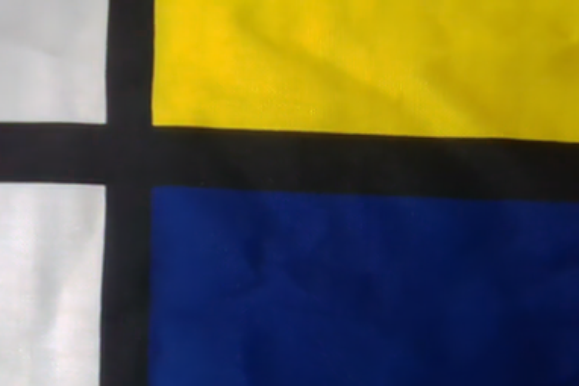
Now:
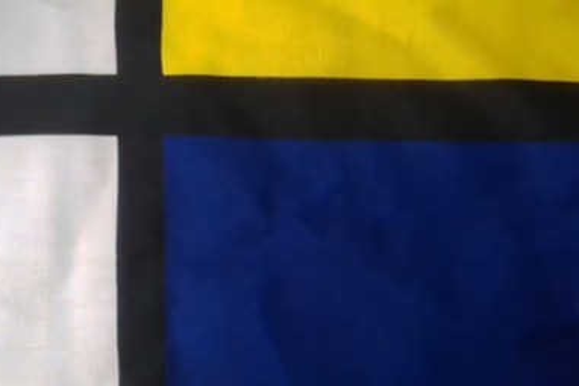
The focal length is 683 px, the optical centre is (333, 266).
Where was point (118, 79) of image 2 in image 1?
[108, 128]
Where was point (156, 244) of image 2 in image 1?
[142, 295]
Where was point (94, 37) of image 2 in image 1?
[84, 86]
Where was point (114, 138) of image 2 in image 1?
[102, 187]
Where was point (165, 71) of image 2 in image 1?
[156, 122]
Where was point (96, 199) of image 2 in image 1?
[82, 248]
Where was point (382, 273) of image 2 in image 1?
[370, 329]
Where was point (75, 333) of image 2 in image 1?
[56, 384]
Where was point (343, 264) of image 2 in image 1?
[330, 319]
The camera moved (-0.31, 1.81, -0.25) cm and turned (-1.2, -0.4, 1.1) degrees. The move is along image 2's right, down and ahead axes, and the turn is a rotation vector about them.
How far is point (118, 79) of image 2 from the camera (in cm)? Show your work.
Same point in image 1: (108, 128)
Lens distortion: small
With the camera's turn undone = (108, 128) rotated by (1.2, 0.4, -1.1) degrees = (110, 118)
Disparity in y = 118 - 79 = 39 px
Pixels from centre = 118 - 266 = -148 px
Depth = (focal length * move down - pixels from centre * move ahead) / disparity = (683 * 1.81 - (-148) * (-0.25)) / 39 = (1236.23 - 37) / 39 = 1199.23 / 39 = 30.7 cm
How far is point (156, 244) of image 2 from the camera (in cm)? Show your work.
Same point in image 1: (142, 295)
Lens distortion: small
With the camera's turn undone = (142, 295) rotated by (1.2, 0.4, -1.1) degrees = (148, 284)
Disparity in y = 284 - 244 = 40 px
Pixels from centre = 284 - 266 = 18 px
Depth = (focal length * move down - pixels from centre * move ahead) / disparity = (683 * 1.81 - 18 * (-0.25)) / 40 = (1236.23 - (-4.5)) / 40 = 1240.73 / 40 = 31.0 cm
